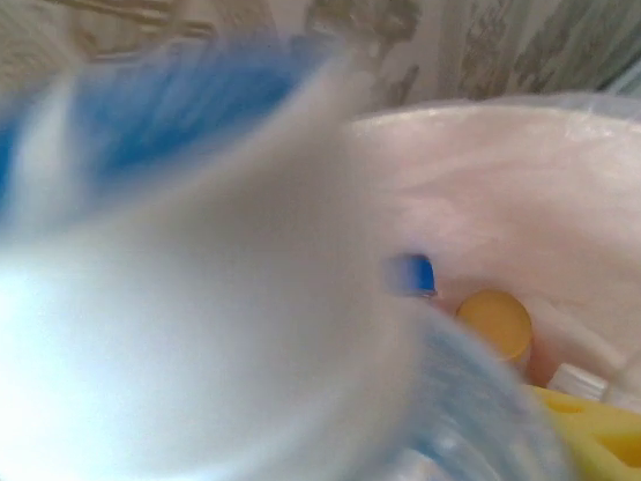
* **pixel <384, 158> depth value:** 154 millimeters
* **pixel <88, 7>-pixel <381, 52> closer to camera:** pixel <88, 7>
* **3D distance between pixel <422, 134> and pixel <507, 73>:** 186 millimeters
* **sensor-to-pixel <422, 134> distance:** 142 millimeters
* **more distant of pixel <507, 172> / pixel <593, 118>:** pixel <507, 172>
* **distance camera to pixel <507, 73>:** 289 millimeters
